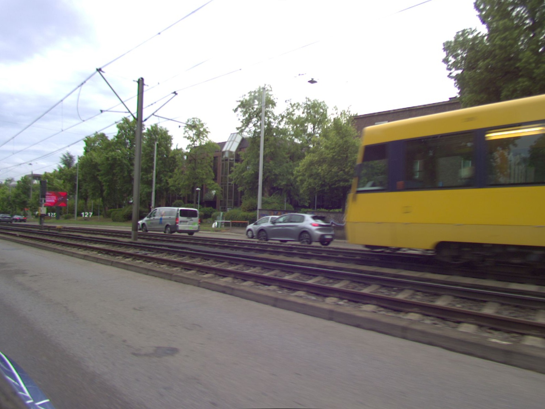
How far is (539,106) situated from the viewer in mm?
6190

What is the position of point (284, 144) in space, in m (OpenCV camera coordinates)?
(1.39, -6.61, 38.47)

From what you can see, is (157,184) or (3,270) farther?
(157,184)

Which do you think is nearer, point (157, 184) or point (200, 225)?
point (200, 225)

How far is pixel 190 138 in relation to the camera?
1741 inches

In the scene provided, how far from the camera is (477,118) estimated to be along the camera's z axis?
6.85 metres

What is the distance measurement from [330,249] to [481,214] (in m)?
6.38

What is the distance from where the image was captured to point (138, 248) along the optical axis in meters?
13.5

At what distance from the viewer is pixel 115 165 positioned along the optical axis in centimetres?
5275

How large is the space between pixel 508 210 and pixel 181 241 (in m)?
14.7

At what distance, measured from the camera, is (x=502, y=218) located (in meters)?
6.43

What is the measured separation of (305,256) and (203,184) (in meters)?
34.3

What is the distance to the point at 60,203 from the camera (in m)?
64.6

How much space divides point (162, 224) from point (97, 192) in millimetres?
40983

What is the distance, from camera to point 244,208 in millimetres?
40692

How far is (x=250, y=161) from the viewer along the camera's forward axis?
34.7m

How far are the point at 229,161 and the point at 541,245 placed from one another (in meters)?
42.0

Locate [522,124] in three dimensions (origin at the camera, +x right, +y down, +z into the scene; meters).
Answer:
(4.77, -1.48, 6.33)

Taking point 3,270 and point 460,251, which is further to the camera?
point 3,270

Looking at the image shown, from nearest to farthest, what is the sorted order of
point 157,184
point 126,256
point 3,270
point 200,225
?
point 3,270 < point 126,256 < point 200,225 < point 157,184

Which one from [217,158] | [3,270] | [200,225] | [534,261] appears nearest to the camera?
[534,261]

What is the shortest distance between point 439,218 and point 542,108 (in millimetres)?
2685

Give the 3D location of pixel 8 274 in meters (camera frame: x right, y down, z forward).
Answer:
(-6.58, 1.70, 8.71)
